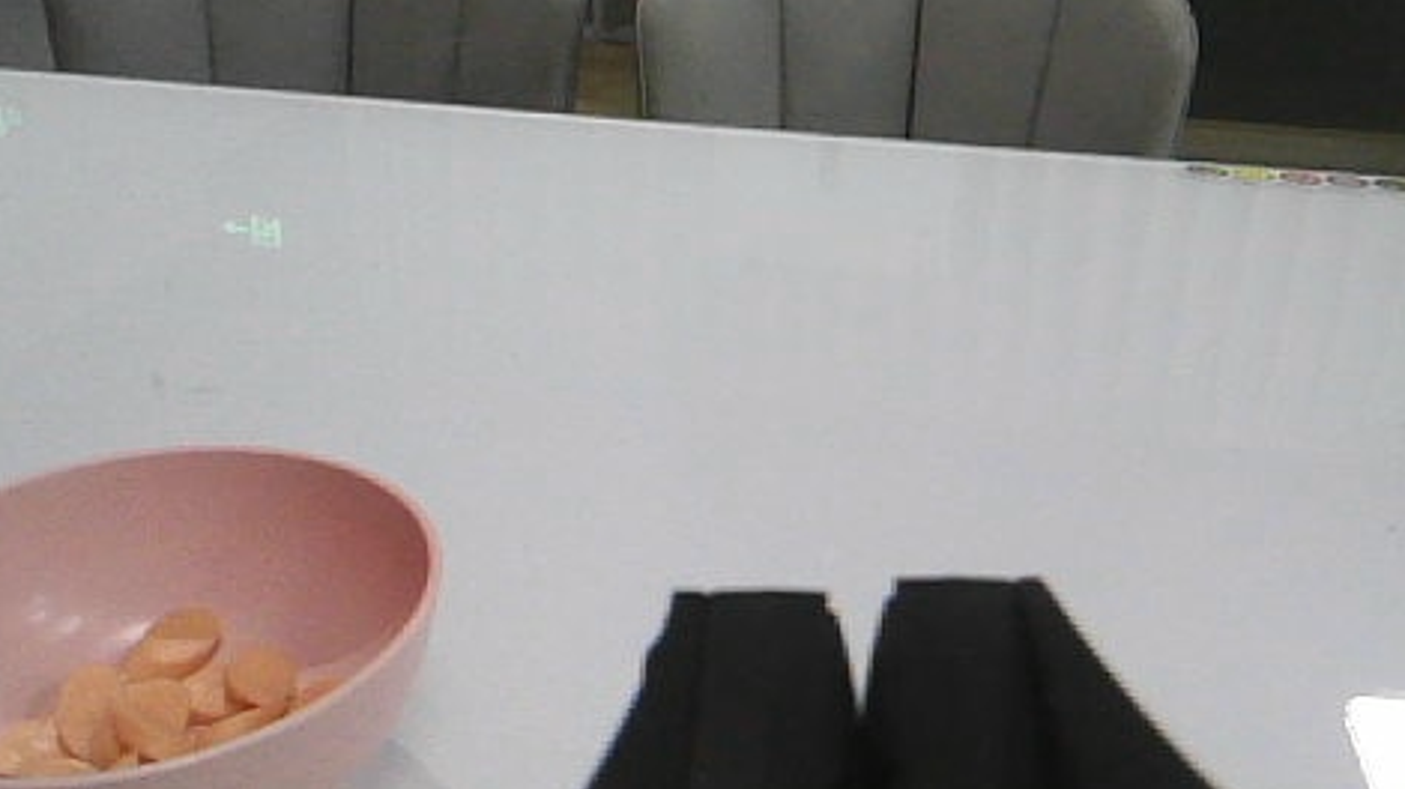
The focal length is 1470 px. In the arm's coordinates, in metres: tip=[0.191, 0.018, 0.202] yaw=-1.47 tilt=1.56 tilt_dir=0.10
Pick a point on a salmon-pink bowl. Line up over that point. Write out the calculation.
Salmon-pink bowl: pixel (28, 584)
Where the gripper would land: (863, 698)
Gap right in the image ≈ -0.202 m
Gap up in the image ≈ 0.221 m
Image right, in the arm's axes = (cos(yaw), sin(yaw)) = (cos(-1.47), sin(-1.47)) = (0.101, -0.995)
Image up, in the arm's axes = (-sin(yaw), cos(yaw)) = (0.995, 0.101)
Move = gap right × image right + gap up × image up = -0.202 × (0.101, -0.995) + 0.221 × (0.995, 0.101) = (0.199, 0.223) m
New position = tip + move = (0.191, 0.018) + (0.199, 0.223) = (0.390, 0.241) m
Distance to move = √(0.199² + 0.223²) = 0.299 m
Lined up before the move (within 0.02 m)? 0.299 ≥ 0.02, so no
